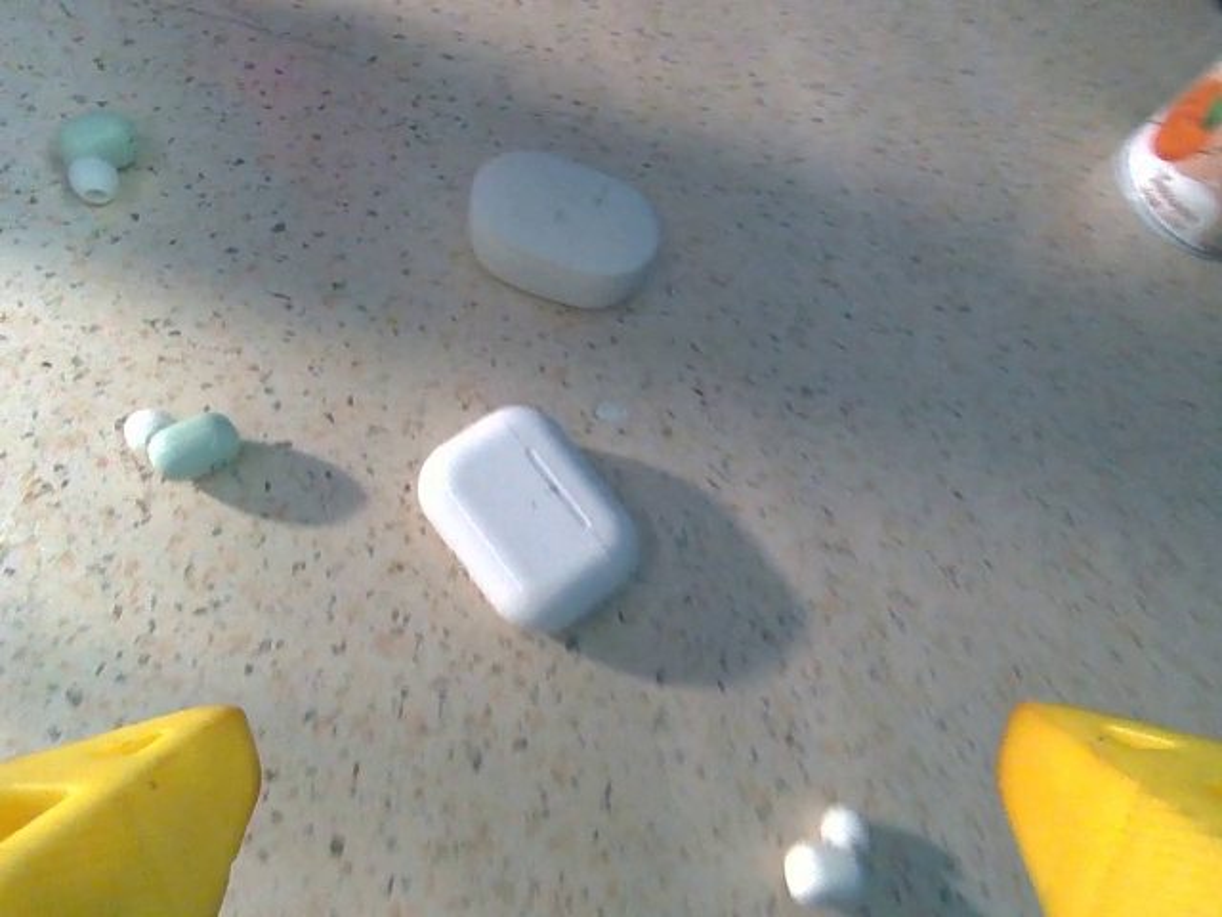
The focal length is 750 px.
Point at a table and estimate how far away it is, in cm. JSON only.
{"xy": [917, 383], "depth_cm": 26.8}
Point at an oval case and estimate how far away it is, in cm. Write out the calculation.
Pixel: (564, 226)
Edge pixels: (470, 201), (651, 261)
Apparent size = sqrt((651 - 470)**2 + (261 - 201)**2) = 191 px
Physical size ~ 5.8 cm
Distance from the camera = focal length * physical size / apparent size = 750 * 5.8 / 191 = 22.8 cm
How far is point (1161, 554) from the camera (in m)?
0.266
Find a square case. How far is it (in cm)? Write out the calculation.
Pixel: (527, 512)
Edge pixels: (464, 429), (597, 609)
Apparent size = sqrt((597 - 464)**2 + (609 - 429)**2) = 224 px
Physical size ~ 5.9 cm
Distance from the camera = focal length * physical size / apparent size = 750 * 5.9 / 224 = 19.8 cm
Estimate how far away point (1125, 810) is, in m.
0.072
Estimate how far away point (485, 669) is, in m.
0.198
